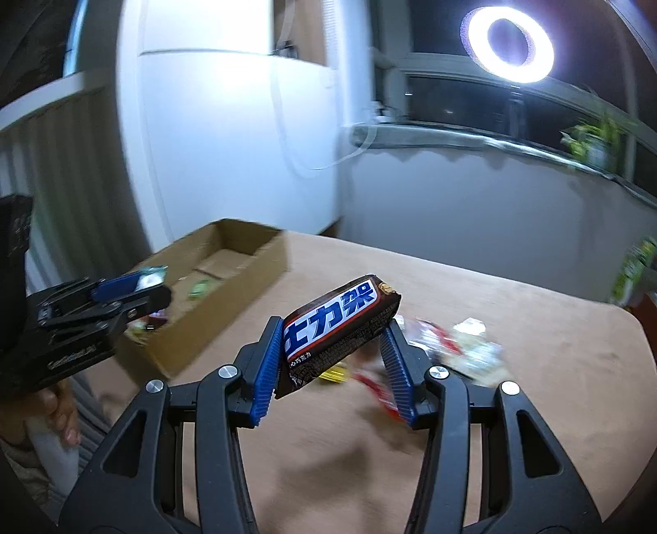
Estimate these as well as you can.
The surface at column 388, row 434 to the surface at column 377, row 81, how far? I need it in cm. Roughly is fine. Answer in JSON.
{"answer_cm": 143}
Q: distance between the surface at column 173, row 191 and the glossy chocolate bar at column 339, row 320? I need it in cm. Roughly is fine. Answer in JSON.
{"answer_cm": 37}
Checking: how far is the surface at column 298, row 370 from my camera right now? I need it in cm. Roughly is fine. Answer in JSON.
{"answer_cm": 9}
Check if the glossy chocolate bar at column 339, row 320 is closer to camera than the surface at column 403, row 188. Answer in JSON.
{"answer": true}
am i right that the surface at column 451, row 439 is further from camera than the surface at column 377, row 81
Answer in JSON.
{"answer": false}
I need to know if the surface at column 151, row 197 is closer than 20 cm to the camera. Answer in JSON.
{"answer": false}
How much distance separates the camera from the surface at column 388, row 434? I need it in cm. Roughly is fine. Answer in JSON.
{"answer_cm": 17}
